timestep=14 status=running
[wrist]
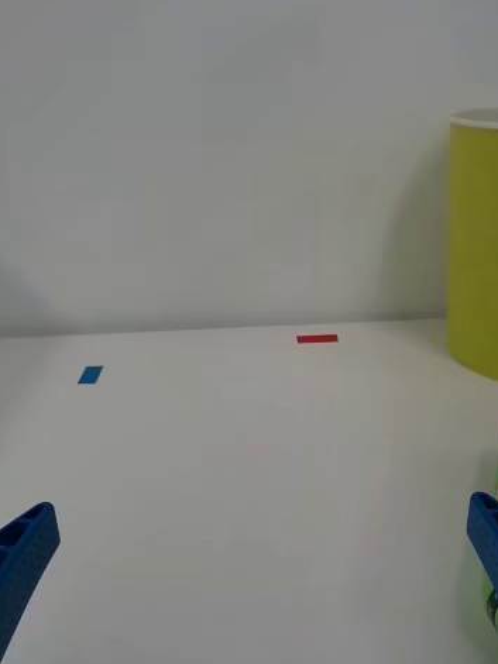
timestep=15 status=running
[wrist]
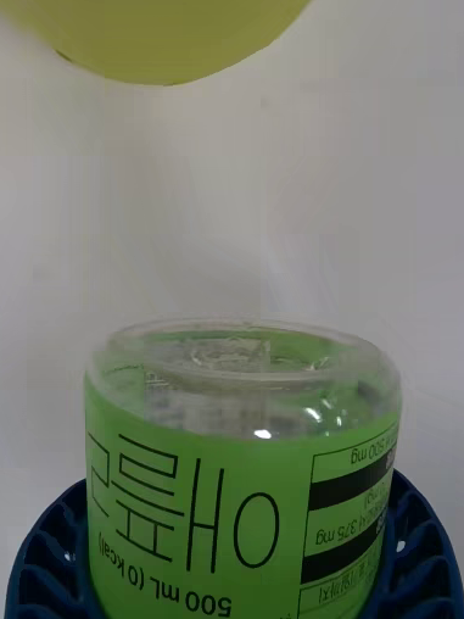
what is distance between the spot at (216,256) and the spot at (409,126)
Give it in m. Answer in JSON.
{"estimate_m": 0.098}
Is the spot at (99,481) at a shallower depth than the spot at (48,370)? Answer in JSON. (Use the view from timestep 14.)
{"estimate": true}
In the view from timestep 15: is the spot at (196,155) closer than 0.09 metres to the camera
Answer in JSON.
{"estimate": false}
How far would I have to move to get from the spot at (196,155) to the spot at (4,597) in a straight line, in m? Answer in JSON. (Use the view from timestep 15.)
{"estimate_m": 0.235}
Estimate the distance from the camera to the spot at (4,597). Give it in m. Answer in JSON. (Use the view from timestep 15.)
{"estimate_m": 0.236}
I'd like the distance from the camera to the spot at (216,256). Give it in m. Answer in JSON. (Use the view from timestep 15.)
{"estimate_m": 0.215}
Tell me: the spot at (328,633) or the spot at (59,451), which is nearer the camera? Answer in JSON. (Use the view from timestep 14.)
{"estimate": "spot at (328,633)"}
